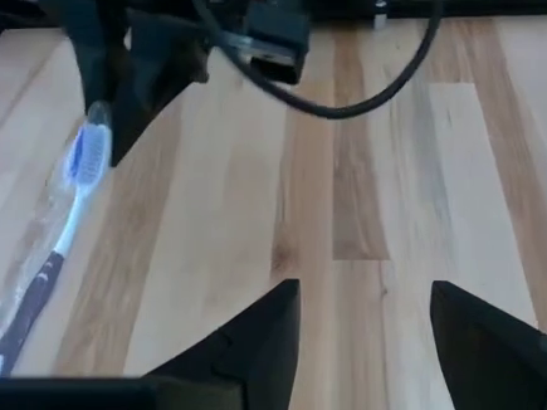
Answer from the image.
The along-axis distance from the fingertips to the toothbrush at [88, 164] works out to 94 millimeters.
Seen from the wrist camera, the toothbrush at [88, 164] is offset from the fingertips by 124 millimeters left.
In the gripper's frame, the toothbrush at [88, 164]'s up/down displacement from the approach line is 16 millimeters up.
